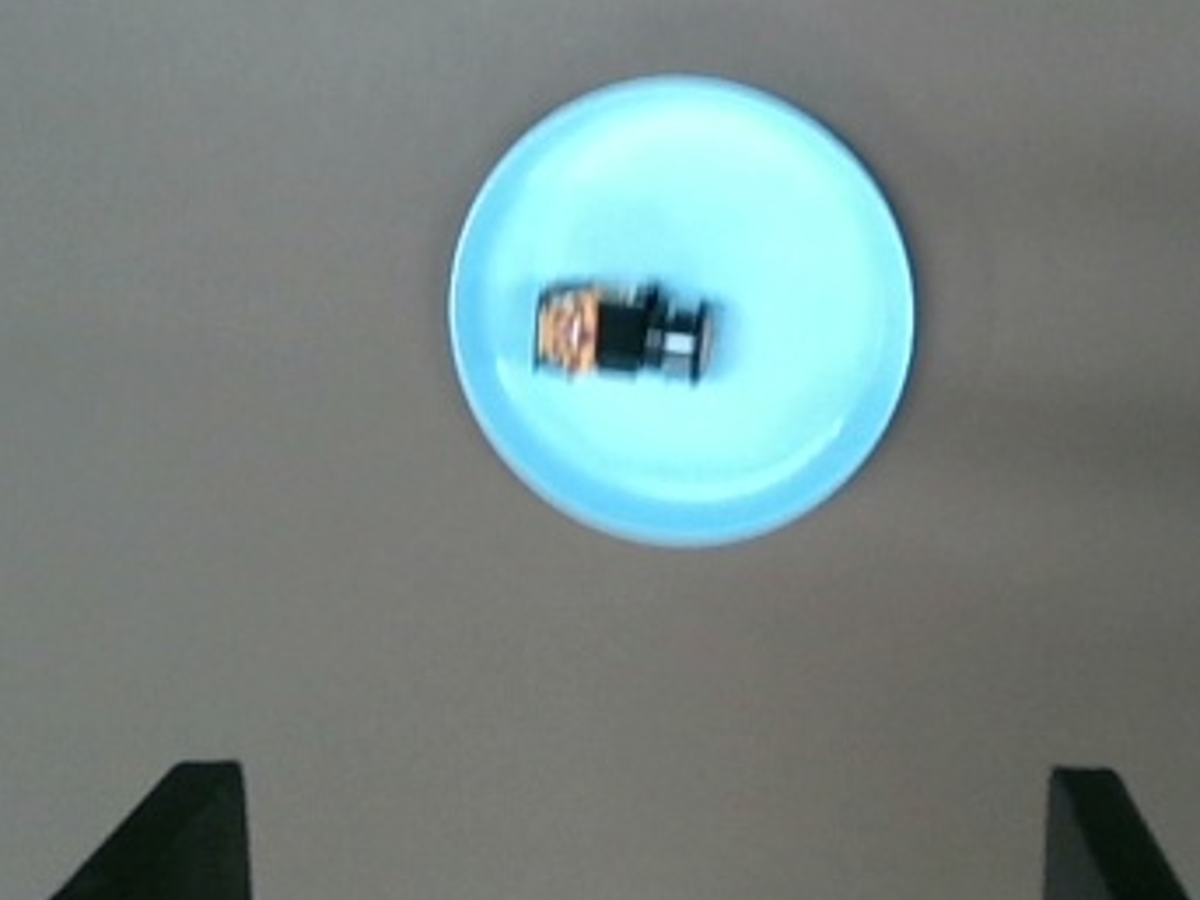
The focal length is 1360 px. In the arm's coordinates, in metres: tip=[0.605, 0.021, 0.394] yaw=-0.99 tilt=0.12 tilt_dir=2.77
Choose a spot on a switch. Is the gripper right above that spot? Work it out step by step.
Switch: pixel (624, 334)
Going straight down, the gripper lands at: (798, 333)
Gap right in the image ~ -0.067 m
Gap up in the image ~ 0.003 m
Image right, in the arm's axes = (cos(yaw), sin(yaw)) = (cos(-0.99), sin(-0.99)) = (0.549, -0.836)
Image up, in the arm's axes = (-sin(yaw), cos(yaw)) = (0.836, 0.549)
Move = gap right * image right + gap up * image up = -0.067 * (0.549, -0.836) + 0.003 * (0.836, 0.549) = (-0.034, 0.058) m
Target = tip + move = (0.605, 0.021) + (-0.034, 0.058) = (0.571, 0.079) m
Distance to move = sqrt((-0.034)**2 + 0.058**2) = 0.067 m
Lined up (within 0.02 m)? 0.067 >= 0.02, so no
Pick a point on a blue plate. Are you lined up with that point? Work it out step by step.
Blue plate: pixel (792, 211)
Going straight down, the gripper lands at: (798, 333)
Gap right in the image ~ -0.001 m
Gap up in the image ~ 0.049 m
Image right, in the arm's axes = (cos(yaw), sin(yaw)) = (cos(-0.99), sin(-0.99)) = (0.549, -0.836)
Image up, in the arm's axes = (-sin(yaw), cos(yaw)) = (0.836, 0.549)
Move = gap right * image right + gap up * image up = -0.001 * (0.549, -0.836) + 0.049 * (0.836, 0.549) = (0.040, 0.028) m
Target = tip + move = (0.605, 0.021) + (0.040, 0.028) = (0.645, 0.049) m
Distance to move = sqrt(0.040**2 + 0.028**2) = 0.049 m
Lined up (within 0.02 m)? 0.049 >= 0.02, so no
